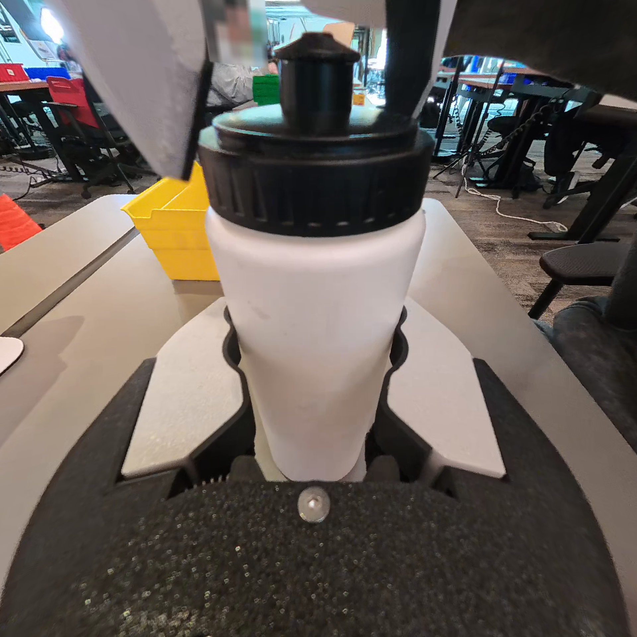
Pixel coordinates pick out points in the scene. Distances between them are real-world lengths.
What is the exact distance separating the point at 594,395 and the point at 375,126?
15.39 inches

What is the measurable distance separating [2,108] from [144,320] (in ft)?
16.82

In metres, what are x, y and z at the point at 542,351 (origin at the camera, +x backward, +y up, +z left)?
(-0.277, -0.034, -0.232)

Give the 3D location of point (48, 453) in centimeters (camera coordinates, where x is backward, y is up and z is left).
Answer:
(-20.6, -10.3, 20.8)

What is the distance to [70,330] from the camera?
0.30m

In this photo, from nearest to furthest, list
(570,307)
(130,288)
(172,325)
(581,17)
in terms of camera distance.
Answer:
(581,17) → (172,325) → (130,288) → (570,307)

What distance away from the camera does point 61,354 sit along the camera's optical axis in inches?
10.86

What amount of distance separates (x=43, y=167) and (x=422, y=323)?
15.163 feet

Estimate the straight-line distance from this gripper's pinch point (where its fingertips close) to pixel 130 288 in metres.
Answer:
0.33

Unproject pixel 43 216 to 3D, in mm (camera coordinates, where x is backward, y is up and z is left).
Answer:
(-2103, 805, 2163)

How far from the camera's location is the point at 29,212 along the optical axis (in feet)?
7.10

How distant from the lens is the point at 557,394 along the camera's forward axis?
0.24m

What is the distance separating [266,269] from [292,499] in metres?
0.05

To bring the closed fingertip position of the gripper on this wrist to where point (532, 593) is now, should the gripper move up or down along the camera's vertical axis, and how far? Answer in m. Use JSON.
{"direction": "down", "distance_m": 0.050}

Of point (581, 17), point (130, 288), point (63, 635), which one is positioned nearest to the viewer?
point (63, 635)

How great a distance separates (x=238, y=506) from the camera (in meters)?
0.05

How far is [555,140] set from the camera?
2.03 m

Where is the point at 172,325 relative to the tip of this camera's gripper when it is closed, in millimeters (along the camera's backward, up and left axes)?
(-164, -18, 167)

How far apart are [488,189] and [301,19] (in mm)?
3348

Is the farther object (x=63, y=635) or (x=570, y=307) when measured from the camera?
(x=570, y=307)

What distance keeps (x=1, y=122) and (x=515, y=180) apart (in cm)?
614.9

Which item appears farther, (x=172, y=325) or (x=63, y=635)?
(x=172, y=325)

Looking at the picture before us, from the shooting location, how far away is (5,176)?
9.147ft

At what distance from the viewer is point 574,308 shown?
0.39m

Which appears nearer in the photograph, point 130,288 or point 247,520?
point 247,520

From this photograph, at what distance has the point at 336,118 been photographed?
0.06 meters

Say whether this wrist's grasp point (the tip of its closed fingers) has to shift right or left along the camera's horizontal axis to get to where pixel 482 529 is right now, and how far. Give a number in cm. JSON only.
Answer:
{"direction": "right", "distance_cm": 2.9}
